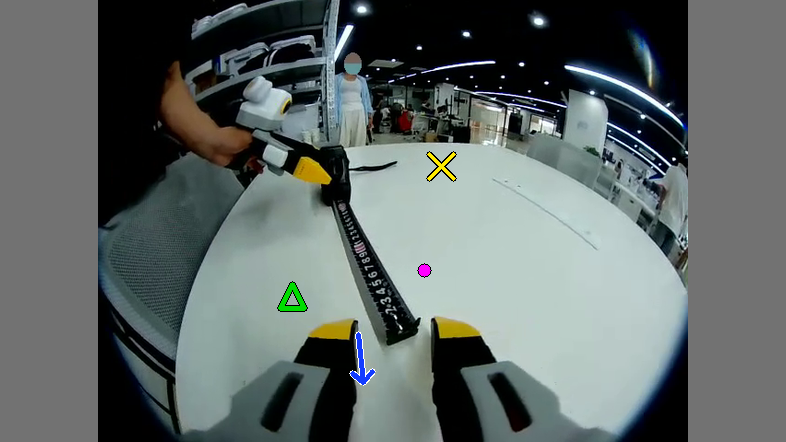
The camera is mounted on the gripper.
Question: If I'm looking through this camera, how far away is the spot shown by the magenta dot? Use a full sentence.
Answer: The spot shown by the magenta dot appears at a camera distance of 18.8 cm.

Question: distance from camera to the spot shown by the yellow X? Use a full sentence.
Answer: The spot shown by the yellow X sits 48.3 cm from the camera.

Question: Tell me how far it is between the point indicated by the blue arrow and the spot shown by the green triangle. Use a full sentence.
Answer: The distance of the point indicated by the blue arrow from the spot shown by the green triangle is about 10.0 cm.

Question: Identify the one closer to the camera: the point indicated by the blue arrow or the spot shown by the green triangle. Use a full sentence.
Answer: Between the point indicated by the blue arrow and the spot shown by the green triangle, the lens is nearest to the point indicated by the blue arrow.

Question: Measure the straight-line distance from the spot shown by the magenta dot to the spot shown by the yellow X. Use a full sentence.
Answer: In the real scene, the spot shown by the magenta dot and the spot shown by the yellow X are separated by 36.8 cm, point to point.

